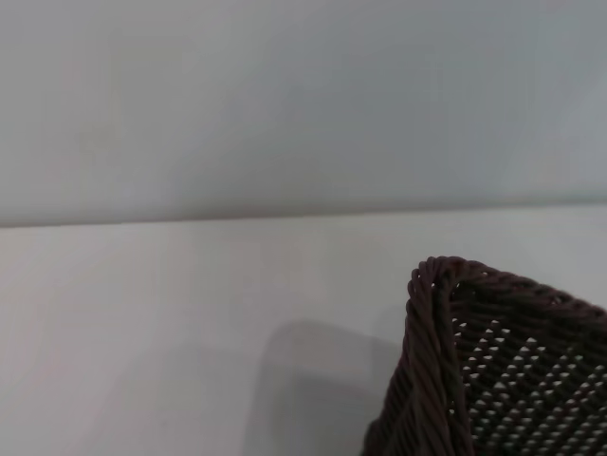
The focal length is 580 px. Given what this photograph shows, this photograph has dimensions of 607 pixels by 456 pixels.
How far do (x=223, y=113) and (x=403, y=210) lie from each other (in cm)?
20.4

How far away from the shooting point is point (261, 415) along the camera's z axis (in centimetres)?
32.0

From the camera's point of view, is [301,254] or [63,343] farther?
[301,254]

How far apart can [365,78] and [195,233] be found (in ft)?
0.494

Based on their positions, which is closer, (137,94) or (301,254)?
(137,94)

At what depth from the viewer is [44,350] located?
1.001 feet

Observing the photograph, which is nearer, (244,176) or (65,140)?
(65,140)

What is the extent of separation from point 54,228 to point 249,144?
0.429ft

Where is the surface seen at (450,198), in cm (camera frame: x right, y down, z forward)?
(13.3, -2.8, 50.2)

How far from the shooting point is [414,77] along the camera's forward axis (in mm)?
380

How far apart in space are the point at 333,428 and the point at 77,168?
0.210 meters

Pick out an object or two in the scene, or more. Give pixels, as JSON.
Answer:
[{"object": "basket", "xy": [446, 314]}]

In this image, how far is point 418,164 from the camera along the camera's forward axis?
0.453 meters

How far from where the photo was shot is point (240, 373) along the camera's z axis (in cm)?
33.4

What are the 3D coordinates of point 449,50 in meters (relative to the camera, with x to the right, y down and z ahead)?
(0.097, -0.115, 0.372)

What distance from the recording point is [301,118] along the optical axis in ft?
1.219

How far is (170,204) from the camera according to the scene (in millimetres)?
390

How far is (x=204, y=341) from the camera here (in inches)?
13.36
